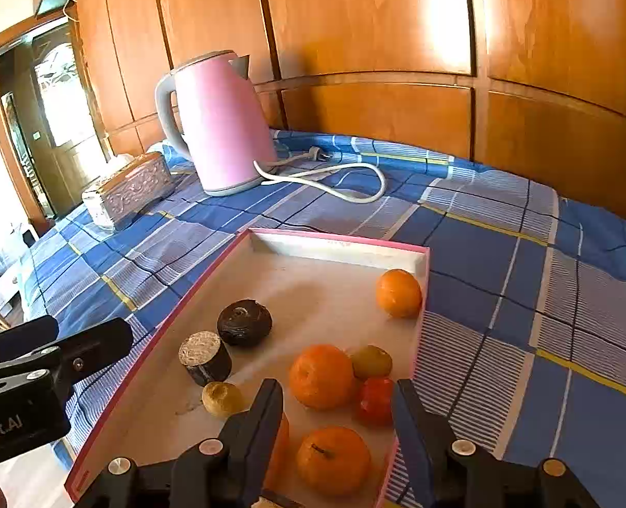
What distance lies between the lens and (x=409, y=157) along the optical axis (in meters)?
0.492

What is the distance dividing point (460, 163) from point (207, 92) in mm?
403

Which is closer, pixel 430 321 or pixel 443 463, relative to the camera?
pixel 443 463

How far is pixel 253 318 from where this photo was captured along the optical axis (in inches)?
9.12

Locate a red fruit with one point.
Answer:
(375, 401)

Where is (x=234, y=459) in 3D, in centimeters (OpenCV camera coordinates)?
(-2.1, 5.1, 6.6)

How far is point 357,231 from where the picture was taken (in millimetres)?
350

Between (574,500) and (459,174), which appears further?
(459,174)

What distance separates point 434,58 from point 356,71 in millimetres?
137

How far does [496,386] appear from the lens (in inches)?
6.99

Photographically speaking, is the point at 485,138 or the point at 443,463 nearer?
the point at 443,463

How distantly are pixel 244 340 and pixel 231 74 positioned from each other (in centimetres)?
40.4

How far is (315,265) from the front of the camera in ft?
1.005

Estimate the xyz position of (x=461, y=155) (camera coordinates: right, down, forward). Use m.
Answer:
(0.232, -0.166, 0.454)

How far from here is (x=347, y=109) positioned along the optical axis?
527 millimetres

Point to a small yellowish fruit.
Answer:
[222, 398]

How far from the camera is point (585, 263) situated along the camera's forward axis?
0.836ft

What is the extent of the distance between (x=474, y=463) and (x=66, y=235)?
0.886 metres

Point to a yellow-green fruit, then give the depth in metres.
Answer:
(371, 362), 0.187 metres

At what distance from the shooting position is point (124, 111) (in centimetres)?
99.5

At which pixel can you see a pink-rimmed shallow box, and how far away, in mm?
(343, 244), 296 mm
